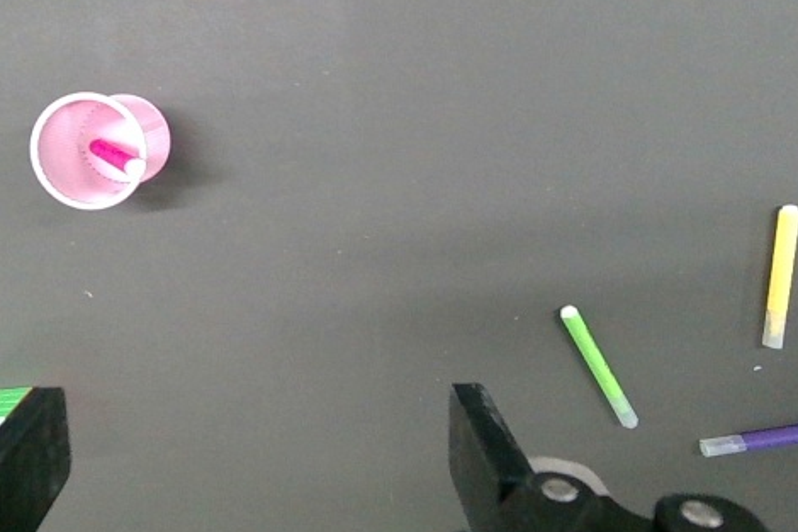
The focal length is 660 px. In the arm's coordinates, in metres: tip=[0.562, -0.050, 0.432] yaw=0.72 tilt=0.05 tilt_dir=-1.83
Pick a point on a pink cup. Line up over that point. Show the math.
Pink cup: at (157, 130)
Where the gripper would land: (312, 190)
Error right in the picture: about -0.130 m
Error up in the picture: about 0.060 m
Picture right, in the arm's axes = (cos(yaw), sin(yaw)) = (cos(0.72), sin(0.72)) = (0.752, 0.659)
Picture up, in the arm's axes = (-sin(yaw), cos(yaw)) = (-0.659, 0.752)
Move = error right * picture right + error up * picture up = -0.130 * (0.752, 0.659) + 0.060 * (-0.659, 0.752) = (-0.137, -0.041) m
Target = tip + move = (0.562, -0.050) + (-0.137, -0.041) = (0.425, -0.091) m
Distance to move = sqrt((-0.137)^2 + (-0.041)^2) = 0.143 m
Lined up already (within 0.02 m)? 0.143 >= 0.02, so no
